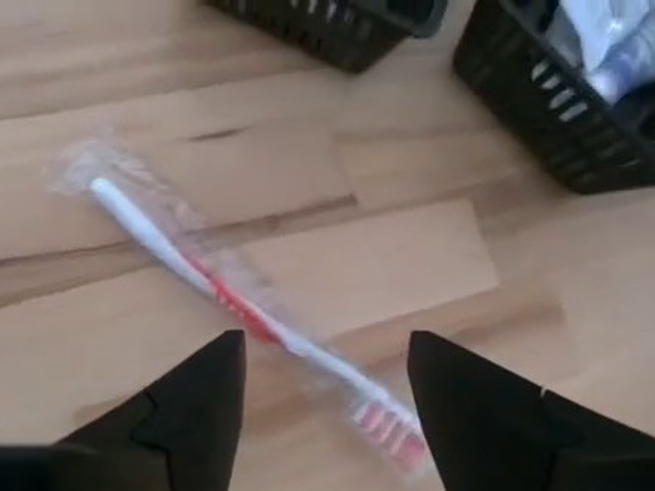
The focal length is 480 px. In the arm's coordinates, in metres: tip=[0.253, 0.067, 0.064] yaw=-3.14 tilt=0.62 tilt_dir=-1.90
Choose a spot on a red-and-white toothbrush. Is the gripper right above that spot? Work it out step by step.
Red-and-white toothbrush: pixel (240, 304)
Going straight down, the gripper lands at: (269, 368)
Error right in the picture ~ -0.012 m
Error up in the picture ~ 0.024 m
Picture right, in the arm's axes = (cos(yaw), sin(yaw)) = (cos(-3.14), sin(-3.14)) = (-1.000, -0.002)
Picture up, in the arm's axes = (-sin(yaw), cos(yaw)) = (0.002, -1.000)
Move = error right * picture right + error up * picture up = -0.012 * (-1.000, -0.002) + 0.024 * (0.002, -1.000) = (0.012, -0.024) m
Goal = tip + move = (0.253, 0.067) + (0.012, -0.024) = (0.265, 0.043) m
Length of the move = sqrt(0.012**2 + (-0.024)**2) = 0.027 m
Lined up (within 0.02 m)? 0.027 >= 0.02, so no
